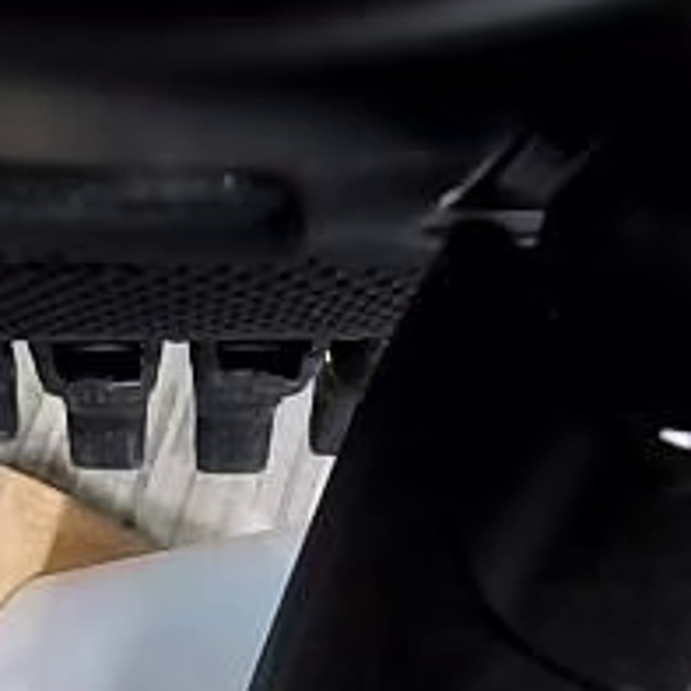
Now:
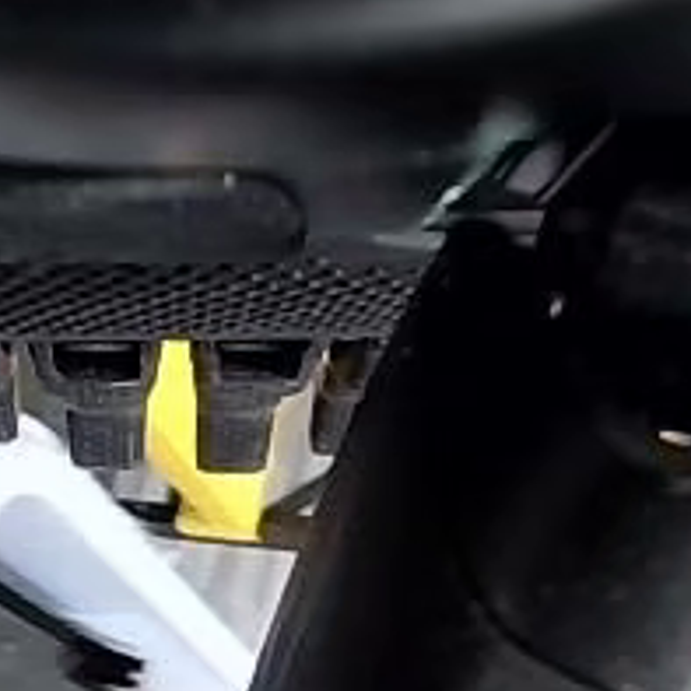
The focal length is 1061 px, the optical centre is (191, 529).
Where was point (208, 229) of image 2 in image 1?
on the gripper
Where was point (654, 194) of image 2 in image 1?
on the gripper
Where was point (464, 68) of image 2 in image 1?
on the gripper
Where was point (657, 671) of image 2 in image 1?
on the gripper
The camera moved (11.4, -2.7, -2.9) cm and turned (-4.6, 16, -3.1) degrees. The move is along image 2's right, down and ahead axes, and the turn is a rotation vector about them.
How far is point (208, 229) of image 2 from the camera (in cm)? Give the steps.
Same point in image 1: it moves with the camera, so can't triangulate
Estimated depth ≈ 6.5 cm
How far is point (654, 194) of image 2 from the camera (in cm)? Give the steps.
Same point in image 1: it moves with the camera, so can't triangulate
Estimated depth ≈ 6.1 cm
